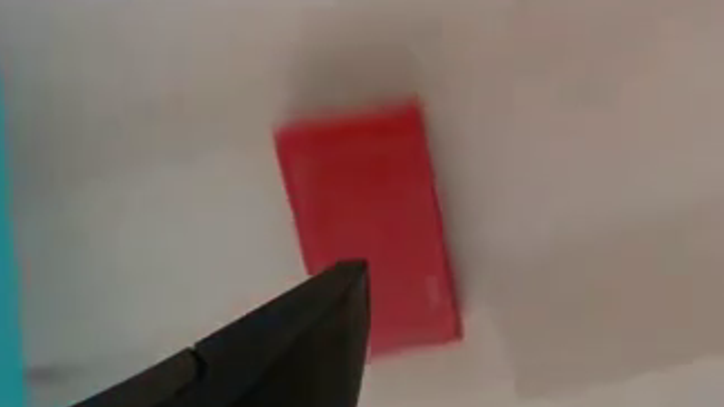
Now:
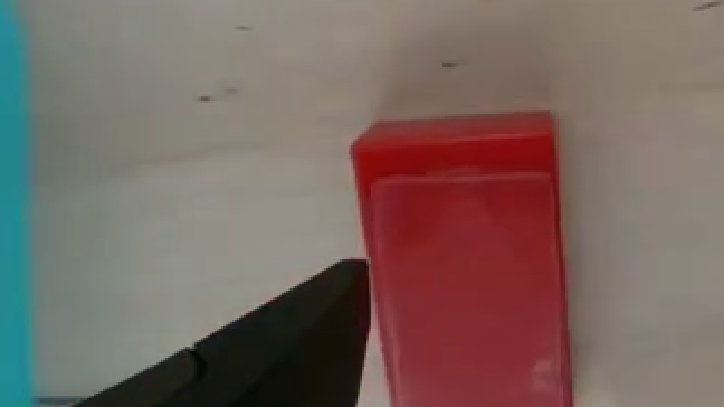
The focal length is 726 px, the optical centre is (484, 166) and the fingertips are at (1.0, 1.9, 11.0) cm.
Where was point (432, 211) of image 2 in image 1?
[339, 176]
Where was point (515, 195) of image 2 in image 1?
[399, 159]
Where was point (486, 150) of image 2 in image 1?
[374, 127]
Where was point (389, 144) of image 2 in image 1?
[303, 130]
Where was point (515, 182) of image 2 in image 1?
[398, 148]
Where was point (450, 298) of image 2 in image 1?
[359, 240]
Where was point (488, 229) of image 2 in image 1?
[382, 186]
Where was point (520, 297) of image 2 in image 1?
[409, 232]
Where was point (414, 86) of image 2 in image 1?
[313, 87]
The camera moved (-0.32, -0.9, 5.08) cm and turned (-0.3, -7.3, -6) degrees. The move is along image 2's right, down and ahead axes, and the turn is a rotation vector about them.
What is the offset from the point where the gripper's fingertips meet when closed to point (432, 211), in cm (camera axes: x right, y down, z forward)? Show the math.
Match in image 1: (339, 176)
Lens distortion: small
Corrected for the turn = (339, 176) rotated by (0.3, 7.3, 6) degrees = (433, 162)
Parallax in y = 162 − 211 = -49 px
Pixels from centre = 162 − 166 = -4 px
Depth = (focal length × move down − pixels from centre × move ahead) / parallax = (726 × (-0.9) − (-4) × 5.08) / (-49) = (-653.4 − (-20.32)) / (-49) = -633.08 / (-49) = 12.9 cm
Right of the camera = (x − centre x) × depth / focal length = (432 − 484) × 12.9 / 726 = -0.9 cm
Down from the camera = (y − centre y) × depth / focal length = (211 − 166) × 12.9 / 726 = 0.8 cm
Offset = (right, down, depth) − fingertips = (-0.9, 0.8, 12.9) − (1.0, 1.9, 11.0) = (-1.9, -1.1, 1.9) cm
Would the fingertips close on that exact spot? no
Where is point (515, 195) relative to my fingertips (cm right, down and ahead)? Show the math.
Match in image 1: (399, 159)
Lens distortion: small
Corrected for the turn = (399, 159) rotated by (0.3, 7.3, 6) degrees = (493, 151)
Parallax in y = 151 − 195 = -44 px
Pixels from centre = 151 − 166 = -15 px
Depth = (focal length × move down − pixels from centre × move ahead) / parallax = (726 × (-0.9) − (-15) × 5.08) / (-44) = (-653.4 − (-76.2)) / (-44) = -577.2 / (-44) = 13.1 cm
Right of the camera = (x − centre x) × depth / focal length = (515 − 484) × 13.1 / 726 = 0.6 cm
Down from the camera = (y − centre y) × depth / focal length = (195 − 166) × 13.1 / 726 = 0.5 cm
Offset = (right, down, depth) − fingertips = (0.6, 0.5, 13.1) − (1.0, 1.9, 11.0) = (-0.4, -1.4, 2.1) cm
Would the fingertips close on that exact spot? no
